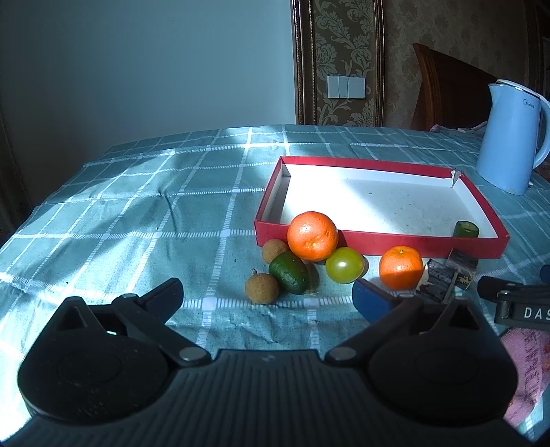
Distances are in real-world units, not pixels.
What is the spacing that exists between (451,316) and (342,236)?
175 mm

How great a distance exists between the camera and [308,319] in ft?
0.65

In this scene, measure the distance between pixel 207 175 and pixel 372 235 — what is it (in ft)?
1.02

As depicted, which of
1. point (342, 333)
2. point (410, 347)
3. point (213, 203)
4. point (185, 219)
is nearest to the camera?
point (410, 347)

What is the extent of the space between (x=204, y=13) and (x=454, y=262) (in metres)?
0.97

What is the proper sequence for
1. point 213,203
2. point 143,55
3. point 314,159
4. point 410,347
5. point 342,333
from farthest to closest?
point 143,55, point 314,159, point 213,203, point 342,333, point 410,347

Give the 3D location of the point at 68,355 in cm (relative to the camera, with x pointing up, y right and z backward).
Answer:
(-3.7, -5.4, -4.5)

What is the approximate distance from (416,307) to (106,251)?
1.088 feet

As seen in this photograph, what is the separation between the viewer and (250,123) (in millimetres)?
922

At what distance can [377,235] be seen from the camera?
0.765 ft

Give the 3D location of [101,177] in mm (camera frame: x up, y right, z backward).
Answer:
(92, -381, -493)

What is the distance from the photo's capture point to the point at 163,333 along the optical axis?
2.74 inches

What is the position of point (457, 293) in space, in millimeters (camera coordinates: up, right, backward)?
(-76, 189, -198)

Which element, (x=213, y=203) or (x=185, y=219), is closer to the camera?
(x=185, y=219)

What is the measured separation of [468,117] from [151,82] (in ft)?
5.03

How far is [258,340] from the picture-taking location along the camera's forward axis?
185mm

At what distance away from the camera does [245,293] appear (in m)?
0.23

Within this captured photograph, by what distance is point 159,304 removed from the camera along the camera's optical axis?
0.11 m

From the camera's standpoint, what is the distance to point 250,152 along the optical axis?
20.87 inches

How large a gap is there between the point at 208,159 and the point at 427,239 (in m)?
0.43

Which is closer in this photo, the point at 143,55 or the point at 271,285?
the point at 271,285

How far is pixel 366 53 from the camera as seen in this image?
81.0 centimetres

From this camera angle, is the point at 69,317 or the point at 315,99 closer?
the point at 69,317
